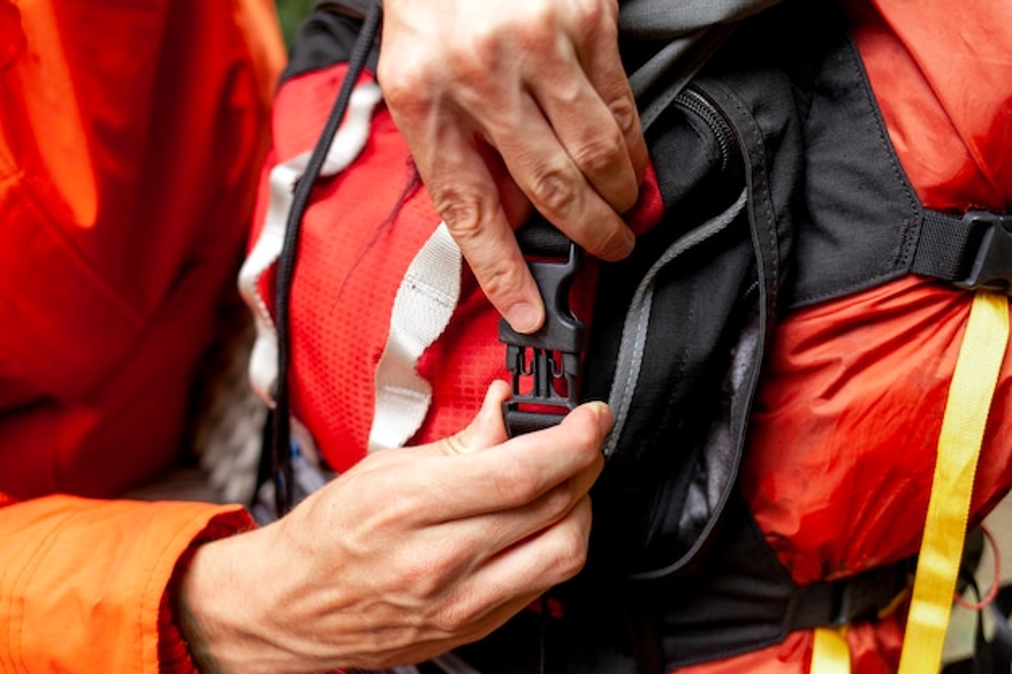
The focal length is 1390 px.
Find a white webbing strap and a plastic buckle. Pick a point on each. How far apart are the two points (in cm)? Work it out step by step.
White webbing strap: pixel (278, 228), depth ≈ 61.1 cm
Plastic buckle: pixel (545, 353), depth ≈ 51.1 cm
Difference in the image plane ≈ 12.6 cm
Depth difference = 61.1 − 51.1 = 10.0 cm
Distance = √(difference in the image plane² + depth difference²) = √(12.6² + 10.0²) = 16.1 cm
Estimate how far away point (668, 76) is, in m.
0.51
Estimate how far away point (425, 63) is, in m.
0.47
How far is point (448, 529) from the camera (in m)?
0.50
